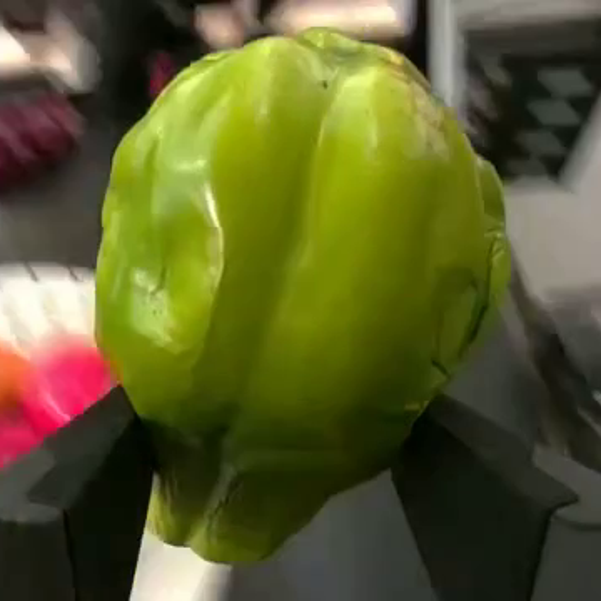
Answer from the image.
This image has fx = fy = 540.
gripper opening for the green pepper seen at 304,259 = 63 millimeters
